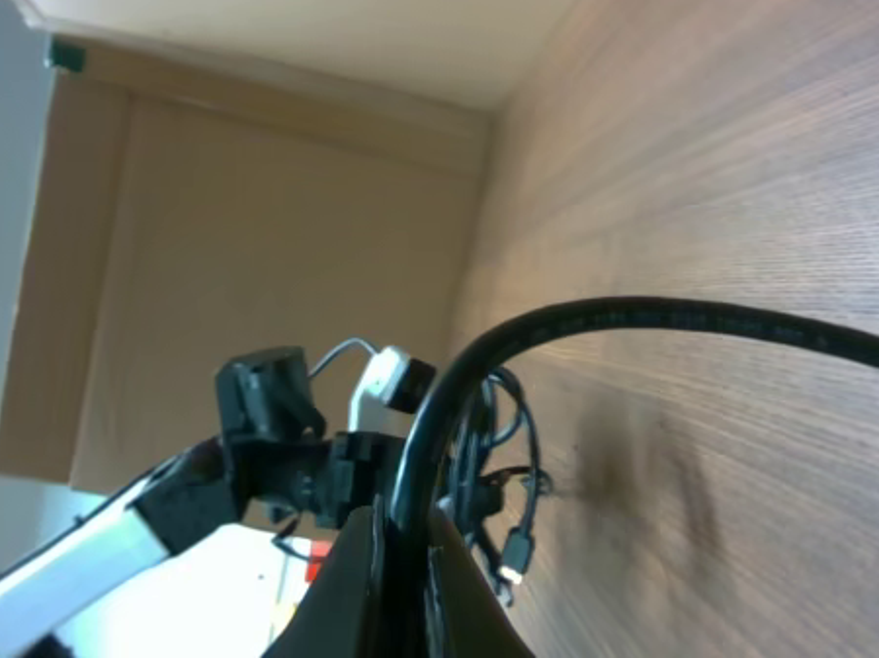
From where this photo was taken, how far away is the plug at (520,543) in centimetres? Roughly is fine.

About 36 cm.

How much up-down offset separates the plug at (520,543) from the TCP's approach line in the tool frame in centimetres? Roughly is fine.

Down 20 cm.

In this wrist-cam shot, is the plug at (520,543) right of the fingers?

Yes.

